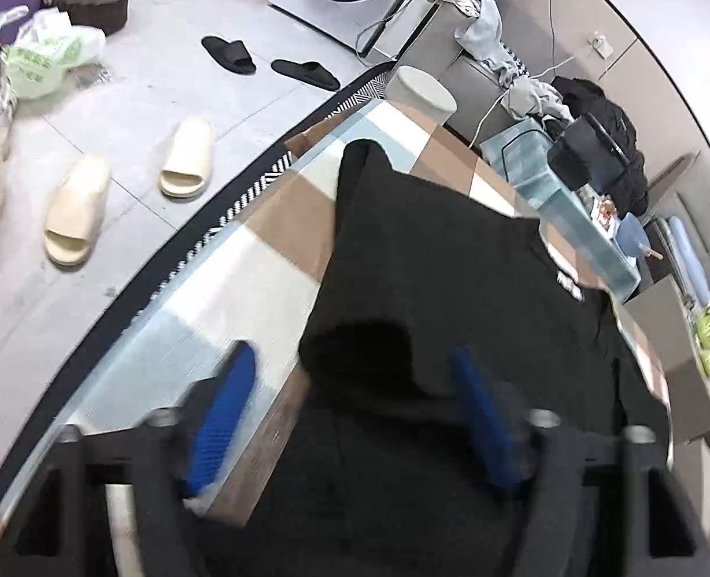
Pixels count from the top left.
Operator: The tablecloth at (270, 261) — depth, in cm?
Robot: The tablecloth at (270, 261) sits about 22 centimeters away.
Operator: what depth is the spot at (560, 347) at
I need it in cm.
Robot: Its depth is about 32 centimeters.
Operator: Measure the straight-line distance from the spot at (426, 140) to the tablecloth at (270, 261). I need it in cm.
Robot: About 28 centimeters apart.
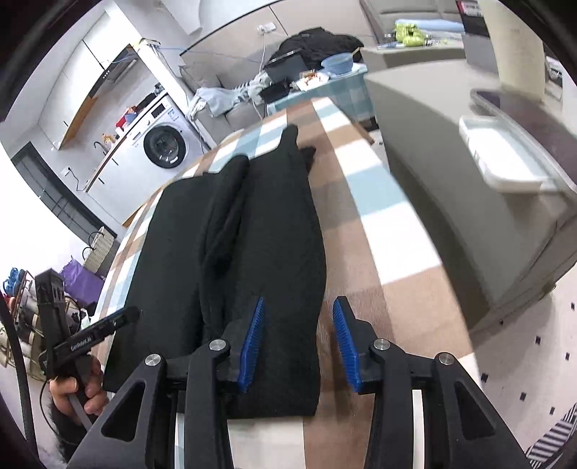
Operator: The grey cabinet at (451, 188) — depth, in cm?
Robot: The grey cabinet at (451, 188) sits about 24 centimeters away.
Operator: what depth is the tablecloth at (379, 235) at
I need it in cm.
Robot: Its depth is about 18 centimeters.
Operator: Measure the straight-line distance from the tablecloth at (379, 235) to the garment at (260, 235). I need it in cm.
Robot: About 12 centimeters apart.
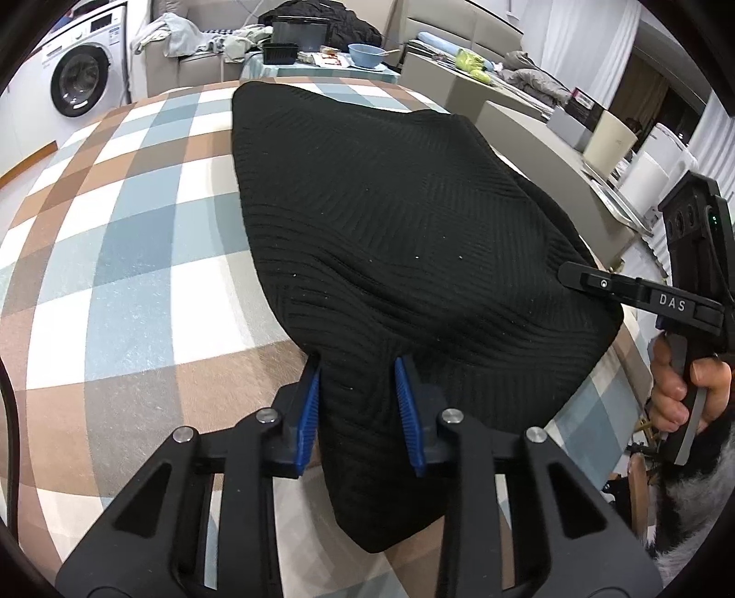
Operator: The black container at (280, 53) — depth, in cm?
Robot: The black container at (280, 53) sits about 88 centimeters away.
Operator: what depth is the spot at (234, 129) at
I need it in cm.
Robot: Its depth is about 20 centimeters.
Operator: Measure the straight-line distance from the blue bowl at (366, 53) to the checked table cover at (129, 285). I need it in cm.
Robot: About 141 centimeters apart.
